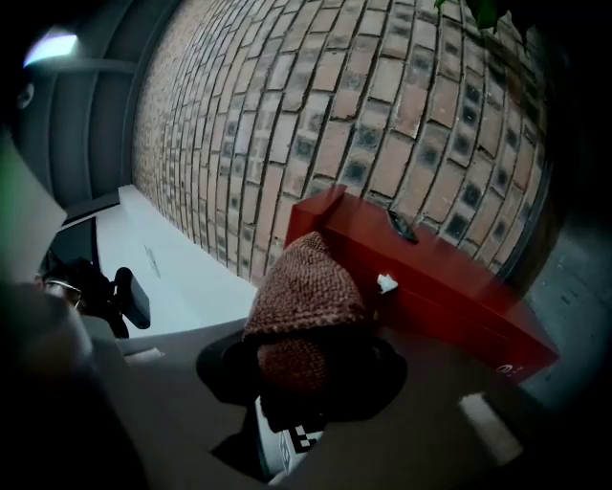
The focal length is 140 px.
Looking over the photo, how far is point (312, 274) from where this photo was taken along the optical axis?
0.10 meters

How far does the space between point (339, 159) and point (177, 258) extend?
73.8 centimetres

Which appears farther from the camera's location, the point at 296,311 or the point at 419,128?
the point at 419,128

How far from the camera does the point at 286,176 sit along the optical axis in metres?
0.32

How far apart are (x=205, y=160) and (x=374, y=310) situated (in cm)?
60.1

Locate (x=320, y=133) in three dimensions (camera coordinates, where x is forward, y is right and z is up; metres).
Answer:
(0.256, 0.031, 0.226)

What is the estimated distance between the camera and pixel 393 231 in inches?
4.92

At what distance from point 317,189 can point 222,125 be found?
0.36m

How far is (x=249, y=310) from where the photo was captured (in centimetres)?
43.1

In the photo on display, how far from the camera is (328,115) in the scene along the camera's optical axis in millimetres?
235

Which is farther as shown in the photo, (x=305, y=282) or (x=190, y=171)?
(x=190, y=171)

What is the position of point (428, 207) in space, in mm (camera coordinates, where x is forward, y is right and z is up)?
(230, 243, 71)

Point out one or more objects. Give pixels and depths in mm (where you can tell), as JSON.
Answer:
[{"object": "brick wall", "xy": [382, 115]}, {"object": "brown knitted cloth", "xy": [307, 288], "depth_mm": 87}, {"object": "small white scrap", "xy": [386, 283], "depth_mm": 83}]

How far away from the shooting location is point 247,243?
1.466 feet

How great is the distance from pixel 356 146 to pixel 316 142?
8.4 cm

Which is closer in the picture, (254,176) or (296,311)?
(296,311)

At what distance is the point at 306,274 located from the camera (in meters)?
0.10

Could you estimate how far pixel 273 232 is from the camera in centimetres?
39.0
